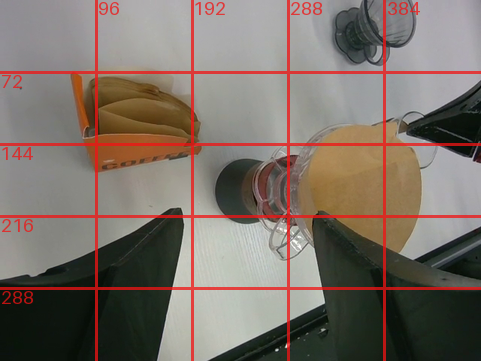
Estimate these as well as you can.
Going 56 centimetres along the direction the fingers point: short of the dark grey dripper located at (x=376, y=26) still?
Nope.

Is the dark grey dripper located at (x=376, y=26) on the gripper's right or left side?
Right.

